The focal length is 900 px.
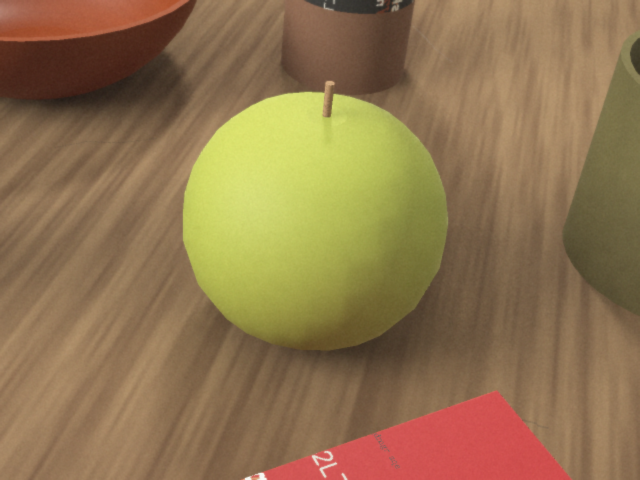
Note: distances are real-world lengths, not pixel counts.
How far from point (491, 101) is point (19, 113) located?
21.2 centimetres

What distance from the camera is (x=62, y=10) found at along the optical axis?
44.3 cm

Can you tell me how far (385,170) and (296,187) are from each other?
2.5cm

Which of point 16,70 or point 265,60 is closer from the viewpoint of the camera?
point 16,70

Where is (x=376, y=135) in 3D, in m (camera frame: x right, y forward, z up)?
(0.016, 0.251, 0.029)

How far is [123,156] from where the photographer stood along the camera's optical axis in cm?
36.0

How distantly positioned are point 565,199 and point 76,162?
19.6 cm

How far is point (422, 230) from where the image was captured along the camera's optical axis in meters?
0.250

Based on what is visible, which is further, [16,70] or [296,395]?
[16,70]

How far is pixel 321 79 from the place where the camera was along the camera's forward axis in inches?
16.29

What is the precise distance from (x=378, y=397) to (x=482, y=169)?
140mm

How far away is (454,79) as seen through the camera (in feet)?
1.438

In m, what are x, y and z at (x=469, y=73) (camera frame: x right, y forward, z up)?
(0.074, 0.445, 0.082)

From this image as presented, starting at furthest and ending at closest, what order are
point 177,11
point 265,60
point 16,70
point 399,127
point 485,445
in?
1. point 265,60
2. point 177,11
3. point 16,70
4. point 399,127
5. point 485,445

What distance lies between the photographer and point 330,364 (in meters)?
0.280

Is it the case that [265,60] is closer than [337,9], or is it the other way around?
[337,9]

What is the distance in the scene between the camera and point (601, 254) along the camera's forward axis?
1.031 feet

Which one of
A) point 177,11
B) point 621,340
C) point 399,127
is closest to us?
point 399,127

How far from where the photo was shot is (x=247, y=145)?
0.248 metres

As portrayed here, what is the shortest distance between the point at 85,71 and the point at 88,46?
1.5 centimetres

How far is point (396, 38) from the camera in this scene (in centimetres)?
40.9

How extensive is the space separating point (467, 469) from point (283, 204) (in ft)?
0.290

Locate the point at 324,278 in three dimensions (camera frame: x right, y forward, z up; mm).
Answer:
(1, 240, -10)
